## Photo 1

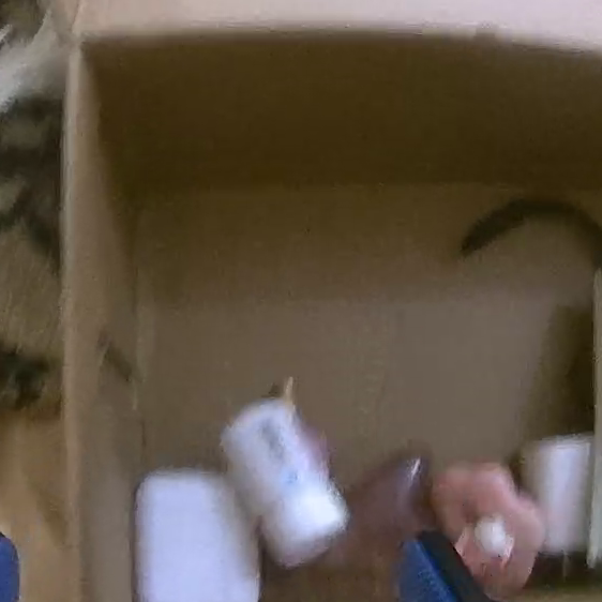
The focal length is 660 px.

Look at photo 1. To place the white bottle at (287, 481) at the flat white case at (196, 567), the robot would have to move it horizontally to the left in the image.
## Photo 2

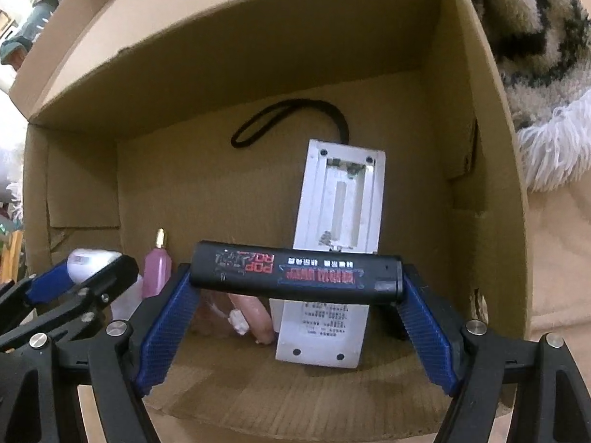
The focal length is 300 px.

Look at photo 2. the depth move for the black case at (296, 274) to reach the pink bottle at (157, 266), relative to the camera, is farther
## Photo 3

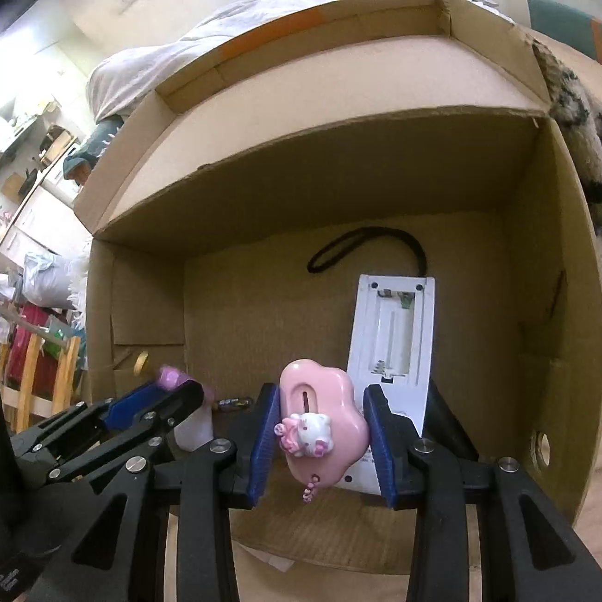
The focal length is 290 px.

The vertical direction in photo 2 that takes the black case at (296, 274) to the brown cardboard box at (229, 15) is up.
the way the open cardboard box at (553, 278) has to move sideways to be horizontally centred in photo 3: left.
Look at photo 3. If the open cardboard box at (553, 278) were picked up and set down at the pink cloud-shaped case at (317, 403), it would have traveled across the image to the left.
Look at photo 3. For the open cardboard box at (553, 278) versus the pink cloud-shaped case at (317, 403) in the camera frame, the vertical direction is up.
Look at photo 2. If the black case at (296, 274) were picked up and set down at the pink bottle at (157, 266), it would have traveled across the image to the left.
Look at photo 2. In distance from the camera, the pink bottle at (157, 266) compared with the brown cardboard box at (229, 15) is farther.
